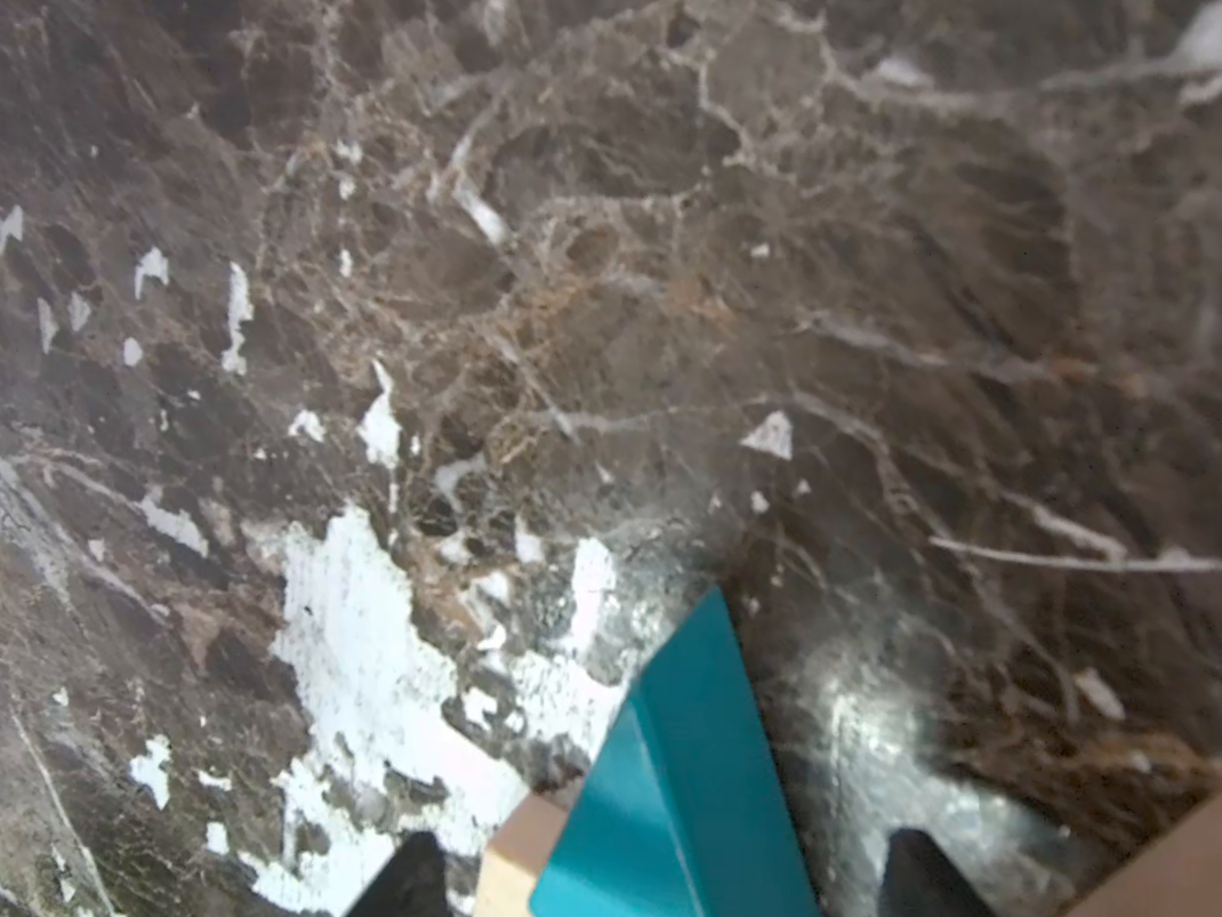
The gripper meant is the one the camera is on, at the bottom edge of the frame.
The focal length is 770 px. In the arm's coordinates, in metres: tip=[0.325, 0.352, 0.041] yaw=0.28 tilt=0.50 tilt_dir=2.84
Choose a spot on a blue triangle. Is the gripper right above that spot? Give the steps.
Blue triangle: at (688, 822)
Where the gripper would land: (665, 878)
Offset right in the picture ≈ 0.002 m
Offset up in the picture ≈ 0.009 m
Picture right, in the arm's axes = (cos(yaw), sin(yaw)) = (cos(0.28), sin(0.28)) = (0.961, 0.276)
Picture up, in the arm's axes = (-sin(yaw), cos(yaw)) = (-0.276, 0.961)
Move = offset right * picture right + offset up * picture up = 0.002 * (0.961, 0.276) + 0.009 * (-0.276, 0.961) = (-0.001, 0.009) m
Target = tip + move = (0.325, 0.352) + (-0.001, 0.009) = (0.324, 0.361) m
Length of the move = sqrt((-0.001)^2 + 0.009^2) = 0.009 m
Lined up (within 0.02 m)? 0.009 < 0.02, so yes
